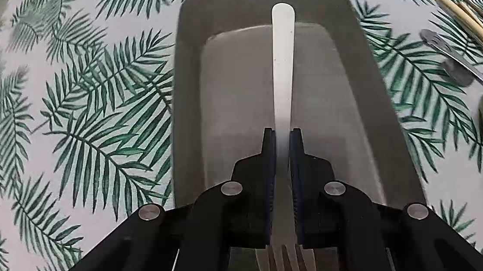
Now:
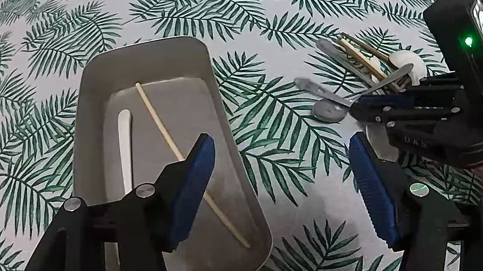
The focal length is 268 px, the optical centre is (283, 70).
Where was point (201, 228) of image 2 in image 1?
hidden
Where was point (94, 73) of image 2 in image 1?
[194, 9]
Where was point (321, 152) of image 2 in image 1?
[451, 123]
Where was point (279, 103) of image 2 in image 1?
[409, 63]
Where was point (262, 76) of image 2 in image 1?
[388, 30]
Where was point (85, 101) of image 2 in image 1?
[183, 43]
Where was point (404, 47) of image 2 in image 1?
out of view
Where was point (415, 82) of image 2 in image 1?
out of view
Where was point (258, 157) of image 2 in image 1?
hidden
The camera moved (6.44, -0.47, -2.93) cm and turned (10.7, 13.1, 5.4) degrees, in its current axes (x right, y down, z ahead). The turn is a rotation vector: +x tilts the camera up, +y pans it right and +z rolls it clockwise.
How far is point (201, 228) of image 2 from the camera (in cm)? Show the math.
In image 1: hidden, so can't triangulate
Depth by eye ≈ 17.0 cm
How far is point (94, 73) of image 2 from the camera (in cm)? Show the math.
In image 1: (194, 9)
Lens distortion: too large to triangulate
Depth by eye ≈ 20.7 cm
